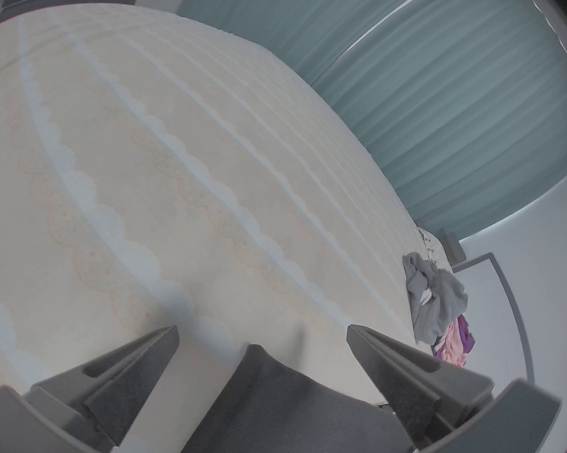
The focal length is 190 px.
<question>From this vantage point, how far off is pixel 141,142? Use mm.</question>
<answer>107</answer>
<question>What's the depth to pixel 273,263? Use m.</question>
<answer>0.141</answer>
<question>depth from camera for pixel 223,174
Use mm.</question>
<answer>148</answer>
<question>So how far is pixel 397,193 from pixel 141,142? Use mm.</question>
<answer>1615</answer>
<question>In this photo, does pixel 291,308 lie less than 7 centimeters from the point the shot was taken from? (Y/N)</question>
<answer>N</answer>
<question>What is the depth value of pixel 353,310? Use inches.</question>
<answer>7.4</answer>
